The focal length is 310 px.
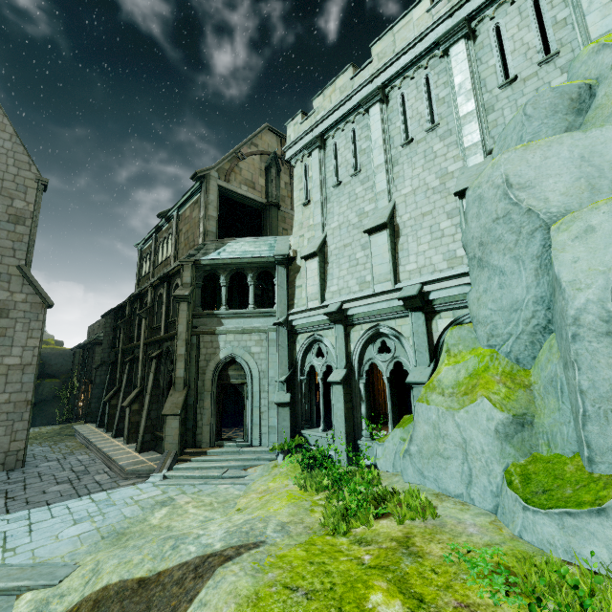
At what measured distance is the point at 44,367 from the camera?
41.9m

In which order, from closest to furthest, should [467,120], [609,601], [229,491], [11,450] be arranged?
[609,601] → [467,120] → [229,491] → [11,450]

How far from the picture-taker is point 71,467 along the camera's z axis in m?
13.6

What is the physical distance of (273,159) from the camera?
20.6 metres

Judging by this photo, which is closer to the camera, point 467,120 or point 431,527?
point 431,527

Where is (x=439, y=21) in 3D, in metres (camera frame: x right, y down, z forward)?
(4.58, -9.77, 10.51)

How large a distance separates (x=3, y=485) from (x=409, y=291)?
16.4m

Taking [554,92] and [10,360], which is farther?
[10,360]

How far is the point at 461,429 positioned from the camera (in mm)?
6547

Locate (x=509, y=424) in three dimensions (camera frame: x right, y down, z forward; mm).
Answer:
(3922, 2279, 5906)

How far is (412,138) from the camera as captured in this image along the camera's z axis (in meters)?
11.0

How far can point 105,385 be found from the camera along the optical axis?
22625mm

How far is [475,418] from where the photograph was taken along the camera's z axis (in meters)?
6.30

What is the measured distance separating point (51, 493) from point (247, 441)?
22.5ft

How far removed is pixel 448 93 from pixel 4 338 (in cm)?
2094

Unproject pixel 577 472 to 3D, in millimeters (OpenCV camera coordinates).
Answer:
(4388, 2701, 4953)

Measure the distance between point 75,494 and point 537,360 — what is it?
47.1ft

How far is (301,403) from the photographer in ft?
44.1

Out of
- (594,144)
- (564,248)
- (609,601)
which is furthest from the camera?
(594,144)

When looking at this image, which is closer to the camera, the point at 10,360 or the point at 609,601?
the point at 609,601

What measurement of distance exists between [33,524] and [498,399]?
12.3 meters

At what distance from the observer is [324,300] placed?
42.0 feet

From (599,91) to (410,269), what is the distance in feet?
18.7
